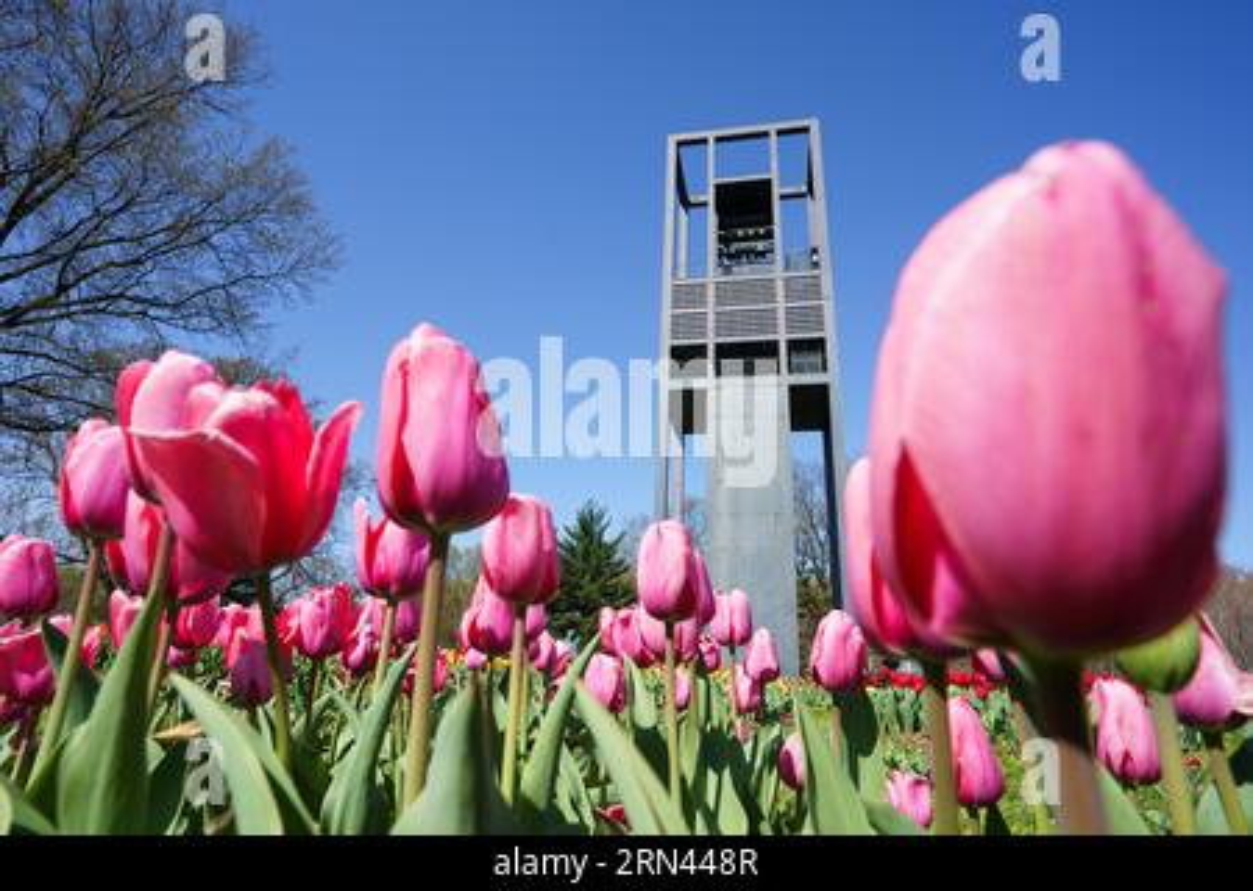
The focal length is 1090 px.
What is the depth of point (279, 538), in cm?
41.9
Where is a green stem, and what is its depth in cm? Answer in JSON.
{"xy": [424, 672], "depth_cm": 41.2}
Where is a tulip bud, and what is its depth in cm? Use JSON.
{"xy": [522, 552], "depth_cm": 61.0}
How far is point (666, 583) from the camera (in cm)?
70.4
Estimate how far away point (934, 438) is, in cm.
27.1
